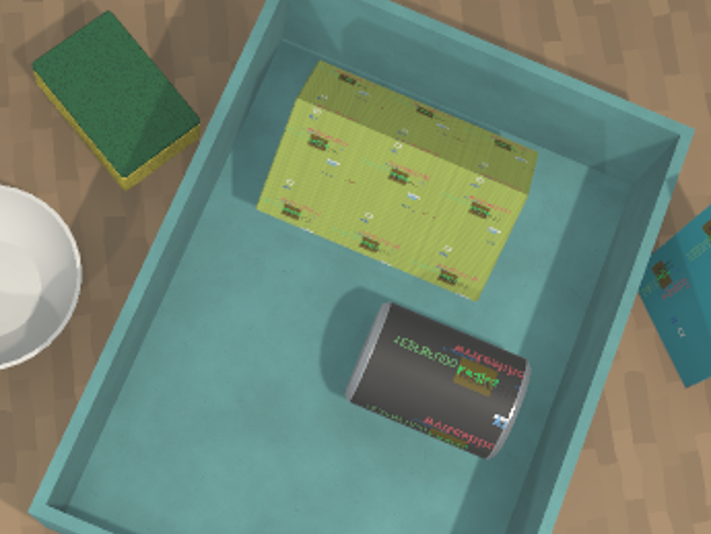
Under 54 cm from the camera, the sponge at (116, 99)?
Nope
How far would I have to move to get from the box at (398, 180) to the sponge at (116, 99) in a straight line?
About 21.3 cm
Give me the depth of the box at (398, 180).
About 101.4 cm
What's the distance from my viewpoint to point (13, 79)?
About 110.2 cm
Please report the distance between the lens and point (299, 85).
About 112.1 cm
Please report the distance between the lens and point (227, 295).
About 107.7 cm
